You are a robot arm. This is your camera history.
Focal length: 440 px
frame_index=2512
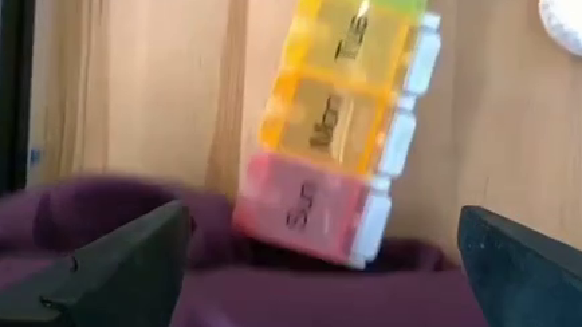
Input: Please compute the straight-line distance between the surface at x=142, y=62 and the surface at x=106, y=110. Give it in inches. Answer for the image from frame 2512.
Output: About 1.0 inches.
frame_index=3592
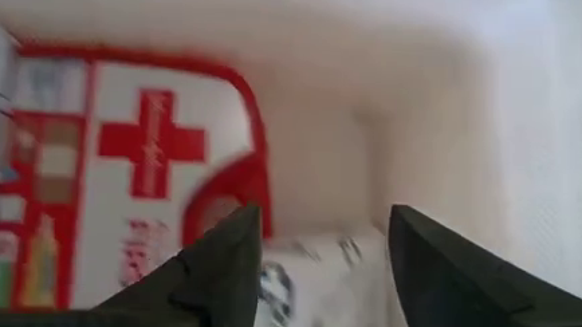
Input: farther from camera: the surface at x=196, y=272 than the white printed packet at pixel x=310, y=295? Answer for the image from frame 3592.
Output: Nope.
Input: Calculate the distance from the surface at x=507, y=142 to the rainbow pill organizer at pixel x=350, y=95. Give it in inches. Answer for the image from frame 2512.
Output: About 3.0 inches.
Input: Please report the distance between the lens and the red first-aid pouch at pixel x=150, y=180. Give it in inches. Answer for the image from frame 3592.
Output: About 8.4 inches.
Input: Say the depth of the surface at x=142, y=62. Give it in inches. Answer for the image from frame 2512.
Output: About 7.4 inches.
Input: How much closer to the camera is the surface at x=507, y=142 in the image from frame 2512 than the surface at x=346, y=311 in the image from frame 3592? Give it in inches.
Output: 1.4 inches.
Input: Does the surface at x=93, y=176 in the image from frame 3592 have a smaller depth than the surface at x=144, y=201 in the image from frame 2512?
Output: Nope.
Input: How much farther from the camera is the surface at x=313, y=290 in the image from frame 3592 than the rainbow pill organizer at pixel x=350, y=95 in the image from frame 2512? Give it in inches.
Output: 1.8 inches.
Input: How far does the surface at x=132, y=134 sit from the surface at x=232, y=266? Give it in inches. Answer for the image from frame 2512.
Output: About 3.1 inches.
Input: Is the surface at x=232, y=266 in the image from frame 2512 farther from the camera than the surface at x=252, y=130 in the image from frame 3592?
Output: Nope.
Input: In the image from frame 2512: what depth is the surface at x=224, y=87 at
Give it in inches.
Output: About 7.4 inches.
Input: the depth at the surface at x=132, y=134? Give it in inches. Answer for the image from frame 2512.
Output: About 7.5 inches.
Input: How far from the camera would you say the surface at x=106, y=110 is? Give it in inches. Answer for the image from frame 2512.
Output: About 7.5 inches.
